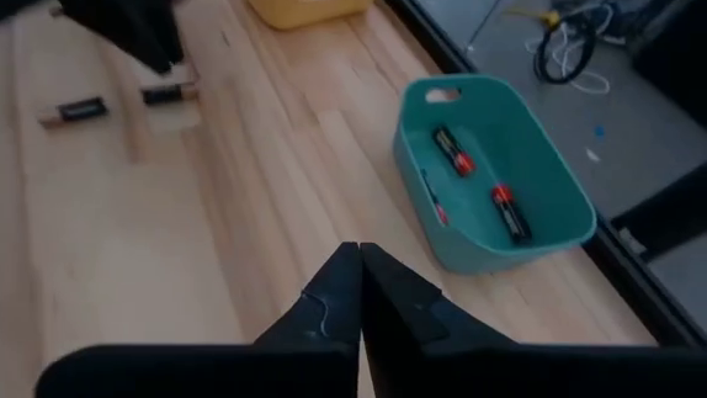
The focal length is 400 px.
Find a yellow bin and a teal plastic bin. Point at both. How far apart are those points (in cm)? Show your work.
Yellow bin: pixel (290, 10), depth ≈ 40.1 cm
Teal plastic bin: pixel (489, 120), depth ≈ 34.4 cm
Difference across the image ≈ 21.3 cm
Depth difference = 40.1 - 34.4 = 5.7 cm
Straight-line distance = sqrt(difference across the image^2 + depth difference^2) = sqrt(21.3^2 + 5.7^2) = 22.0 cm
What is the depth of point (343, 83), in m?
0.390
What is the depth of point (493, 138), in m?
0.345
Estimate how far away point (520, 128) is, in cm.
31.9
